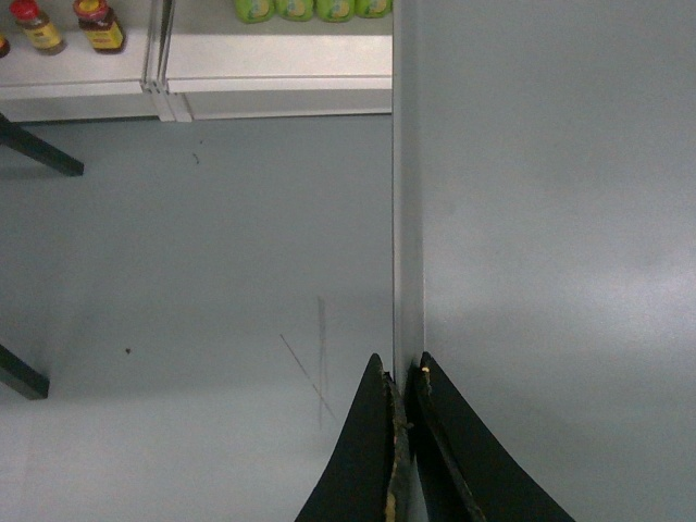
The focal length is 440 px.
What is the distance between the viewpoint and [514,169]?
0.394 feet

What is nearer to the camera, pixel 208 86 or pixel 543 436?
pixel 543 436

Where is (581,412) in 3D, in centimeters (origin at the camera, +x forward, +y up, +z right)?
(10.5, -3.4, 5.4)

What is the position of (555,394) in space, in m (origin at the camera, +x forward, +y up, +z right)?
(0.106, -0.030, 0.048)

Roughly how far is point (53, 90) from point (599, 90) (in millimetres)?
1197

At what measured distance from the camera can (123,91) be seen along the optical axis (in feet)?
3.295

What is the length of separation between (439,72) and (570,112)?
0.039 m

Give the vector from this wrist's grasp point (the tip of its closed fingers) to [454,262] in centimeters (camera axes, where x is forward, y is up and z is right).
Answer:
(1.3, 2.5, 1.6)

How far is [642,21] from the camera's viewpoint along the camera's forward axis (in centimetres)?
13.2

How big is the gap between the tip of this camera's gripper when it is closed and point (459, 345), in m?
0.019

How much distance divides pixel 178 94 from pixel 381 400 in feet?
3.852

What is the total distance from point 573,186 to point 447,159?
0.115ft

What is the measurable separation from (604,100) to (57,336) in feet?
3.599

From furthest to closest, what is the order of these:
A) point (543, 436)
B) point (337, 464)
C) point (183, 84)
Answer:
point (183, 84), point (543, 436), point (337, 464)

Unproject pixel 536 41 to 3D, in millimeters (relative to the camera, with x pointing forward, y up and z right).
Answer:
(131, 68, 54)

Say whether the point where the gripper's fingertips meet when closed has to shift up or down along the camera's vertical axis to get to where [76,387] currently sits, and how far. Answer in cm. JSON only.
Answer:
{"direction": "down", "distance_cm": 21.9}

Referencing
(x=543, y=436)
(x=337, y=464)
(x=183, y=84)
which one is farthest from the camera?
(x=183, y=84)

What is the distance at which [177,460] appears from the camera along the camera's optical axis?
86.0cm

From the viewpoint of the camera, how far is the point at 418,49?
0.123 m

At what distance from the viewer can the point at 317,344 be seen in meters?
0.955

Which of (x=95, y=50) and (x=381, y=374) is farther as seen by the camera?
(x=95, y=50)

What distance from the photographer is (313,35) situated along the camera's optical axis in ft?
3.503

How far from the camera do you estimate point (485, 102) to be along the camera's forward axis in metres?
0.125

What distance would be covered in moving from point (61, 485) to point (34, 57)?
92.6 cm

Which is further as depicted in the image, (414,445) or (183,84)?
(183,84)

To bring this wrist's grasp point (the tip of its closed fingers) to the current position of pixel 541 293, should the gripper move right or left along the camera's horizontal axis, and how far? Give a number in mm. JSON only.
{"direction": "right", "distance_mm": 38}

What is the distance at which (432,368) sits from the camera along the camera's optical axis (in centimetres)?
8.5
